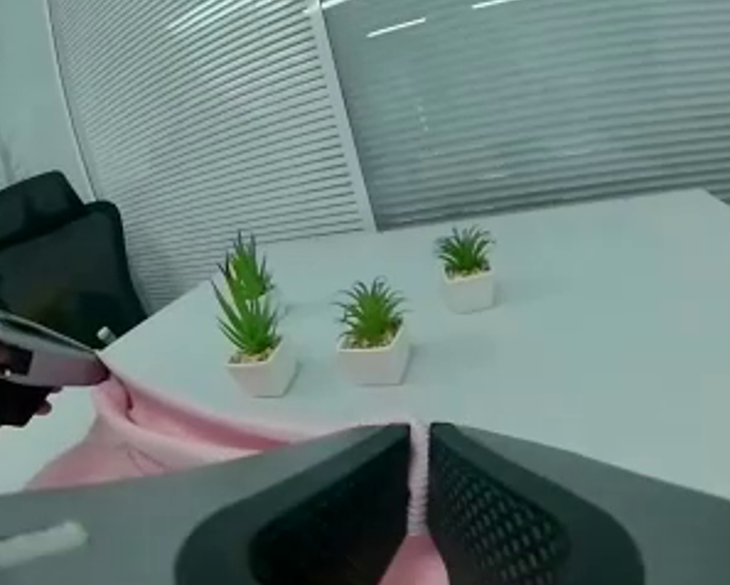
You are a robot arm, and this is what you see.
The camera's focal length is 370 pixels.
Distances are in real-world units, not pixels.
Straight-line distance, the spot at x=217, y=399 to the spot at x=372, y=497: 13 in.
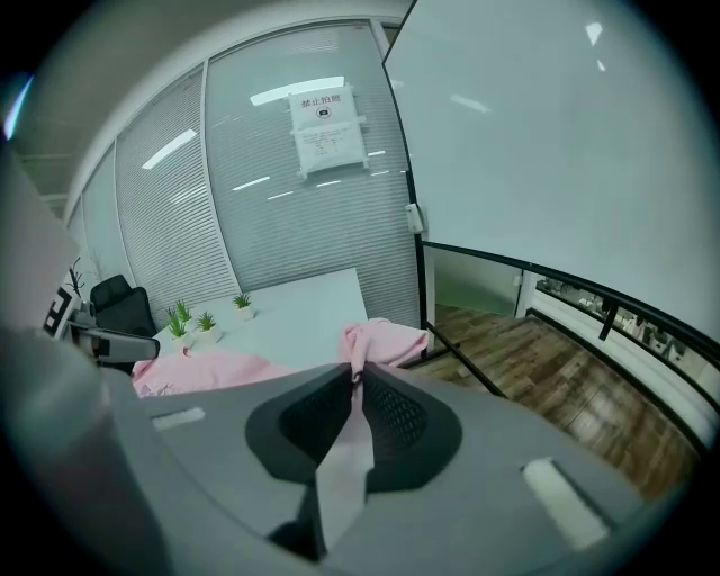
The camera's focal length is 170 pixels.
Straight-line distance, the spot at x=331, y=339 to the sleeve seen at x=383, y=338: 10 in.
